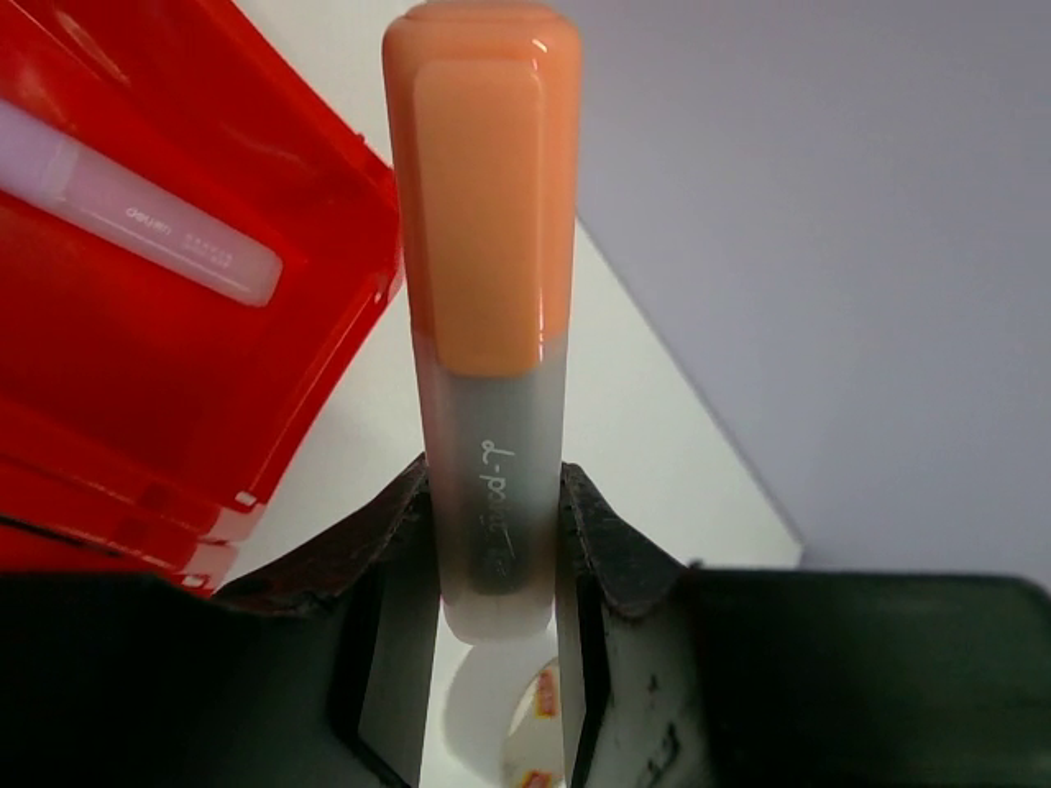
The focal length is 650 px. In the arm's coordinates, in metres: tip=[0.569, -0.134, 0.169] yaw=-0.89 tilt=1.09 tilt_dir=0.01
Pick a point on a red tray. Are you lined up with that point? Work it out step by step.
Red tray: at (150, 378)
Spot straight below the gripper: (263, 424)
Offset right in the image ≈ -0.023 m
Offset up in the image ≈ 0.015 m
Image right, in the arm's axes = (cos(yaw), sin(yaw)) = (cos(-0.89), sin(-0.89)) = (0.629, -0.777)
Image up, in the arm's axes = (-sin(yaw), cos(yaw)) = (0.777, 0.629)
Move = offset right × image right + offset up × image up = -0.023 × (0.629, -0.777) + 0.015 × (0.777, 0.629) = (-0.003, 0.027) m
New position = tip + move = (0.569, -0.134) + (-0.003, 0.027) = (0.566, -0.107) m
Distance to move = √((-0.003)² + 0.027²) = 0.027 m
Lined up (within 0.02 m)? 0.027 ≥ 0.02, so no
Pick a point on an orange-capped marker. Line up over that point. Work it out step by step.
Orange-capped marker: at (488, 296)
Spot straight below the gripper: (263, 424)
Offset right in the image ≈ -0.041 m, ignoring height (the point only appears right of the landing spot because of the viewpoint)
Offset up in the image ≈ 0.037 m
Image right, in the arm's axes = (cos(yaw), sin(yaw)) = (cos(-0.89), sin(-0.89)) = (0.629, -0.777)
Image up, in the arm's axes = (-sin(yaw), cos(yaw)) = (0.777, 0.629)
Move = offset right × image right + offset up × image up = -0.041 × (0.629, -0.777) + 0.037 × (0.777, 0.629) = (0.003, 0.055) m
New position = tip + move = (0.569, -0.134) + (0.003, 0.055) = (0.572, -0.079) m
Distance to move = √(0.003² + 0.055²) = 0.055 m
Lined up already (within 0.02 m)? 0.055 ≥ 0.02, so no
